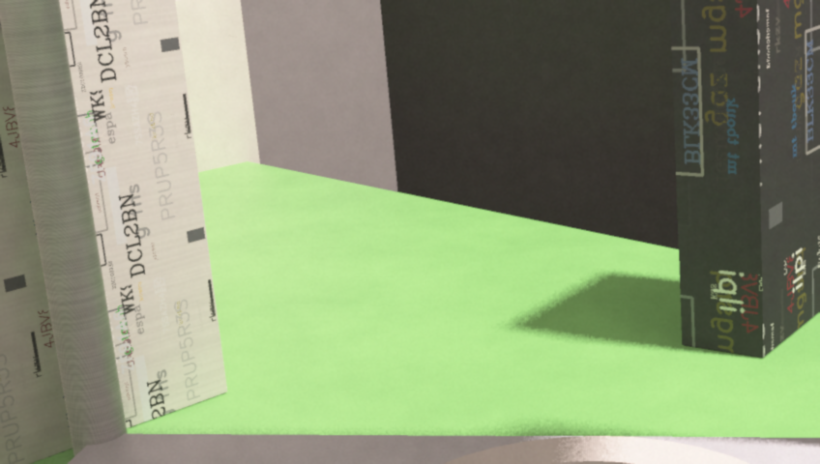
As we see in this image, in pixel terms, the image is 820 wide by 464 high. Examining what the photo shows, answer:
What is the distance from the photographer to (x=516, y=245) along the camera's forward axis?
0.751 meters

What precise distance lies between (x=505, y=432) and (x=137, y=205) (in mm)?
176

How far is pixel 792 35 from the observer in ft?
1.750

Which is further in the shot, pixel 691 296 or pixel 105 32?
pixel 691 296

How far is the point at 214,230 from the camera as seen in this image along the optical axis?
854 millimetres

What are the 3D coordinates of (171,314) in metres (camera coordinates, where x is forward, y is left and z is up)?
(0.533, 0.102, -0.035)

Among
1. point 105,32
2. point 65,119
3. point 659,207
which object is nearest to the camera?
point 65,119

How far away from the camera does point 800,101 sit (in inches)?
21.53

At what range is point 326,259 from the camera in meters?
0.758

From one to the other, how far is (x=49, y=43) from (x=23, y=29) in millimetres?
10

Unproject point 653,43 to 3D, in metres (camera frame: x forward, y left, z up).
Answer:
(0.919, -0.179, 0.139)

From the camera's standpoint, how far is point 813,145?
1.851 ft

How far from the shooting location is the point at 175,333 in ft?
1.756

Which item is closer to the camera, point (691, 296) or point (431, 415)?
point (431, 415)

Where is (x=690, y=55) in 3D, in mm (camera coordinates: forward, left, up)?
(525, -118, 74)

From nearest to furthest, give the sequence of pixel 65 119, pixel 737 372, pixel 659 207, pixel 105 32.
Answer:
pixel 65 119, pixel 105 32, pixel 737 372, pixel 659 207

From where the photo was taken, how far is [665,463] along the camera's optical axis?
1.038 feet

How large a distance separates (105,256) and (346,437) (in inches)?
5.01

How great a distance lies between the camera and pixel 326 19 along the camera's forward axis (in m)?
3.743

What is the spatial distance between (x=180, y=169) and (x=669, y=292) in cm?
26.3

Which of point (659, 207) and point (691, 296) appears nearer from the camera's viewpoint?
point (691, 296)

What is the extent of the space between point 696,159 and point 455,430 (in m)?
0.157

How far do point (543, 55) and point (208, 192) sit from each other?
11.48 inches
